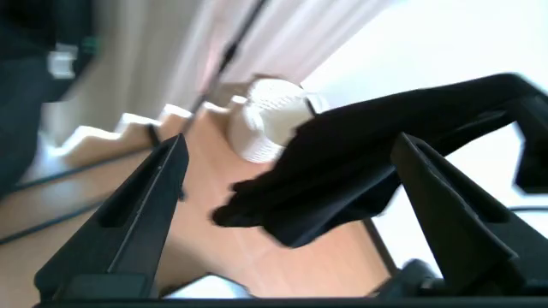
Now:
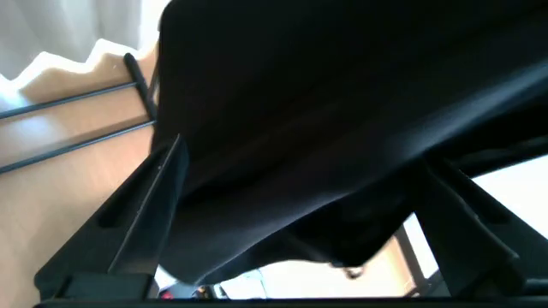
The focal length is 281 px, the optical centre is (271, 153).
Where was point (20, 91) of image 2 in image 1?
[63, 158]
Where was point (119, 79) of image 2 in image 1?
[143, 143]
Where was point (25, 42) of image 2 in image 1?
[76, 120]
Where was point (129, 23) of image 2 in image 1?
[155, 101]
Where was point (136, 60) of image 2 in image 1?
[157, 127]
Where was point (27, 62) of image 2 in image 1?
[72, 135]
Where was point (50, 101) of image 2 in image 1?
[86, 165]
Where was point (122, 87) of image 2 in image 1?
[144, 151]
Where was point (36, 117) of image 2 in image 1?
[74, 179]
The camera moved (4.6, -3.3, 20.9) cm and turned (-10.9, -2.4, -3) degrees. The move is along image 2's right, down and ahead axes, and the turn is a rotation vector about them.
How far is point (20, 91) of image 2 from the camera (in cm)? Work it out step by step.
Same point in image 1: (63, 158)
Lens distortion: small
With the camera's turn undone = (63, 158) rotated by (10.9, 2.4, 3) degrees = (79, 94)
Shift in x = 79 - 20 = 59 px
Pixels from centre = 79 - 271 = -192 px
Depth = (focal length · move right - pixels from centre · move ahead) / shift = (281 · 4.6 - (-192) · 20.9) / 59 = (1292.6 - (-4012.8)) / 59 = 5305.4 / 59 = 89.9 cm
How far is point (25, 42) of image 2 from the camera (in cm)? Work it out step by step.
Same point in image 1: (76, 120)
Lens distortion: small
With the camera's turn undone = (76, 120) rotated by (10.9, 2.4, 3) degrees = (88, 55)
Shift in x = 88 - 25 = 63 px
Pixels from centre = 88 - 271 = -183 px
Depth = (focal length · move right - pixels from centre · move ahead) / shift = (281 · 4.6 - (-183) · 20.9) / 63 = (1292.6 - (-3824.7)) / 63 = 5117.3 / 63 = 81.2 cm
